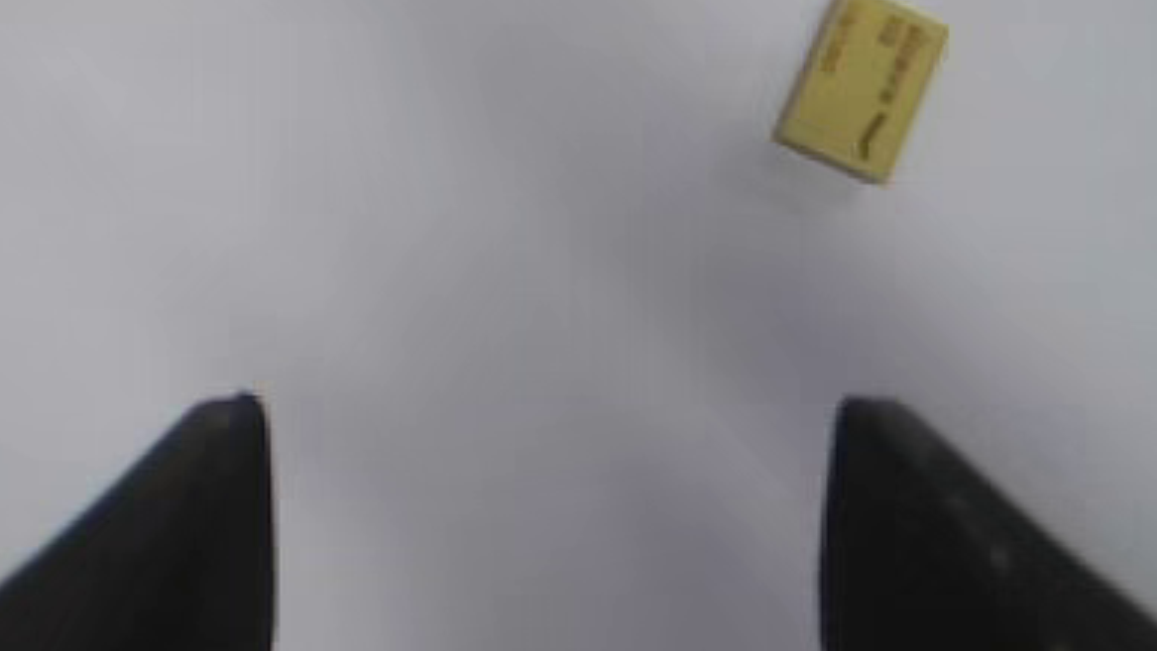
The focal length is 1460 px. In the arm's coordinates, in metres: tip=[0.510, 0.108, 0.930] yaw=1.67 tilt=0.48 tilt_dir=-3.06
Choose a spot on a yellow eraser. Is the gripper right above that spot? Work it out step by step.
Yellow eraser: pixel (875, 54)
Spot straight below the gripper: (521, 377)
Offset right in the picture ≈ 0.065 m
Offset up in the picture ≈ 0.061 m
Picture right, in the arm's axes = (cos(yaw), sin(yaw)) = (cos(1.67), sin(1.67)) = (-0.099, 0.995)
Picture up, in the arm's axes = (-sin(yaw), cos(yaw)) = (-0.995, -0.099)
Move = offset right · picture right + offset up · picture up = 0.065 · (-0.099, 0.995) + 0.061 · (-0.995, -0.099) = (-0.067, 0.059) m
Target = tip + move = (0.510, 0.108) + (-0.067, 0.059) = (0.443, 0.167) m
Distance to move = √((-0.067)² + 0.059²) = 0.089 m
Lined up (within 0.02 m)? 0.089 ≥ 0.02, so no
